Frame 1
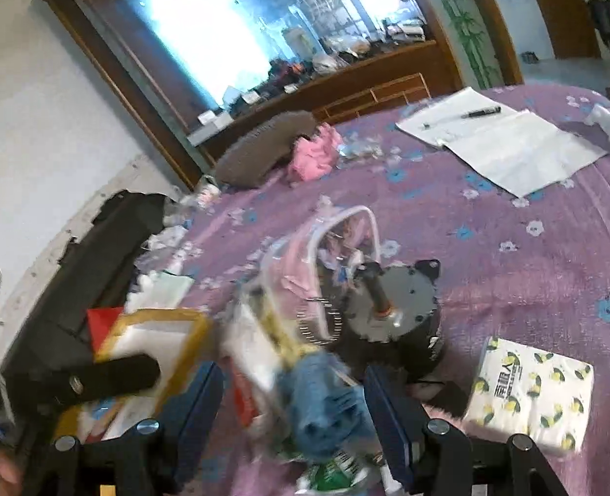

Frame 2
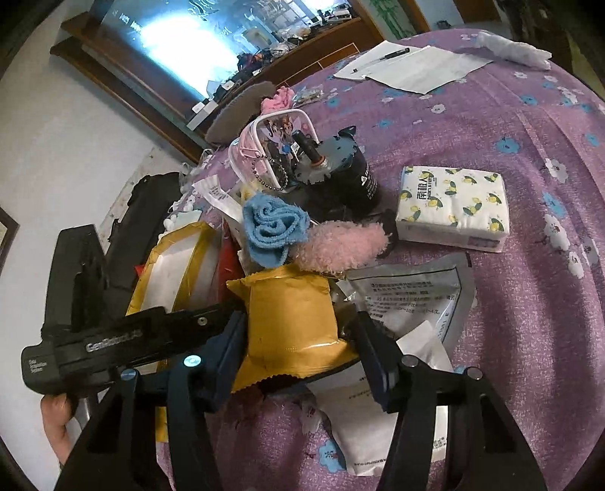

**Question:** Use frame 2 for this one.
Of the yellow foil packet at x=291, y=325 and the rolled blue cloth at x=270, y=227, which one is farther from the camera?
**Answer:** I think the rolled blue cloth.

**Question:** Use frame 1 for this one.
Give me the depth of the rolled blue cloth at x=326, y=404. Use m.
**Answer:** It's about 0.117 meters away.

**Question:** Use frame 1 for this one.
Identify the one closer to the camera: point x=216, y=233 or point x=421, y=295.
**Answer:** The nearer one is point x=421, y=295.

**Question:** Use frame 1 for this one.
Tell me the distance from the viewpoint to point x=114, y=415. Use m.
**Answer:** 0.242 meters or so.

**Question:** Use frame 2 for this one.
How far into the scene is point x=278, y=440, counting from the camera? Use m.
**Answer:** The camera is 0.126 meters from point x=278, y=440.

